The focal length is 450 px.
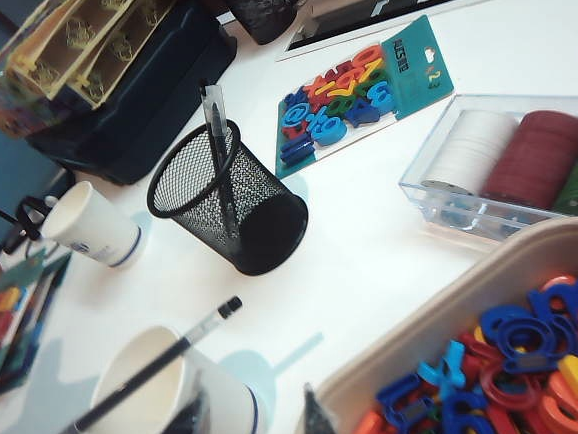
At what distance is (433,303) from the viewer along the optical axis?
0.217 meters

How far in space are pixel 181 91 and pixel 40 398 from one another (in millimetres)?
412

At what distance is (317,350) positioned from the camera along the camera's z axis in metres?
0.299

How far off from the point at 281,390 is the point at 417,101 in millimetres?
253

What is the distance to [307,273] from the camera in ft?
1.131

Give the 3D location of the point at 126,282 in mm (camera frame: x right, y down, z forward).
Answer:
(-177, 71, 499)

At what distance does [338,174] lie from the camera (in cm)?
39.1

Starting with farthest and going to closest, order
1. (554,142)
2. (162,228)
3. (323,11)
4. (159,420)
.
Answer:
1. (323,11)
2. (162,228)
3. (159,420)
4. (554,142)

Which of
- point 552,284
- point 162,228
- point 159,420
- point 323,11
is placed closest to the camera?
point 552,284

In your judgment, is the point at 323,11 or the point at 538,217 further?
the point at 323,11

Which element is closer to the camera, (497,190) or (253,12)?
(497,190)

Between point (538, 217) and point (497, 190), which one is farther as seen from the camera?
point (497, 190)

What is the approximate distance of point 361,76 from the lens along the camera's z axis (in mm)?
434

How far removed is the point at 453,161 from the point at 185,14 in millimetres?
501

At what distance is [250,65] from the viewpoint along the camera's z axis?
641 millimetres

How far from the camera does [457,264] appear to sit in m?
0.275

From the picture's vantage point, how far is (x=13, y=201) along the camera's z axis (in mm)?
2712

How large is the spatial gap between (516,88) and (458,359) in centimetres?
21.6

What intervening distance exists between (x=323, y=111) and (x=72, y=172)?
0.569 metres

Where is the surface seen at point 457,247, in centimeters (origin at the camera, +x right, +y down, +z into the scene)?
(10.5, 1.9, 28.1)

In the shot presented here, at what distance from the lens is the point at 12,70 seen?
554 mm

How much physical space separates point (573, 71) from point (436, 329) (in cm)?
21.3

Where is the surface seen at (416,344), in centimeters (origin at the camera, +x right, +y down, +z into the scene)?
(6.2, 6.2, 22.1)
